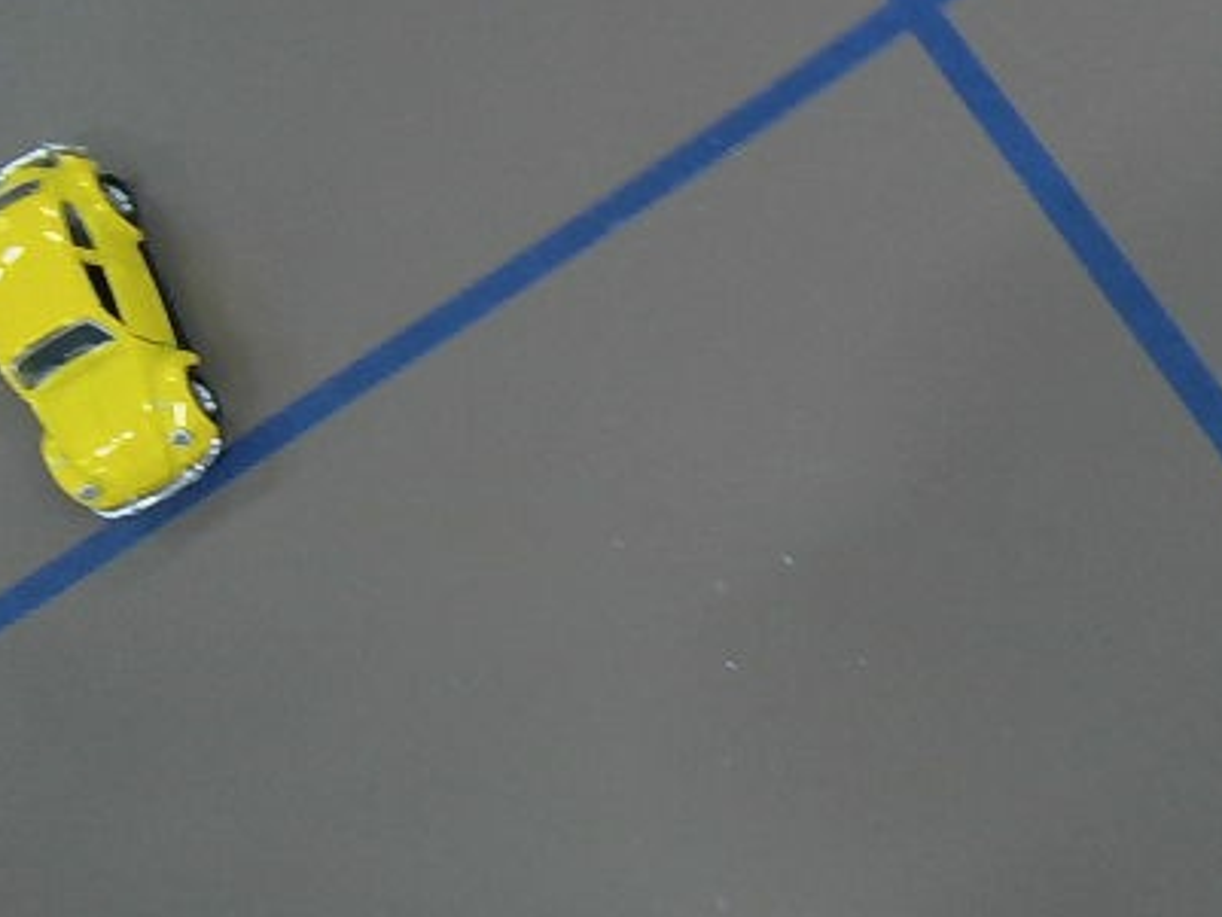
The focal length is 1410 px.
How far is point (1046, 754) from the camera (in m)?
0.350
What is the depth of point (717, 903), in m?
0.359
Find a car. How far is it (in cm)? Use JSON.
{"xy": [74, 318], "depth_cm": 39.0}
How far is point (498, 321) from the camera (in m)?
0.407
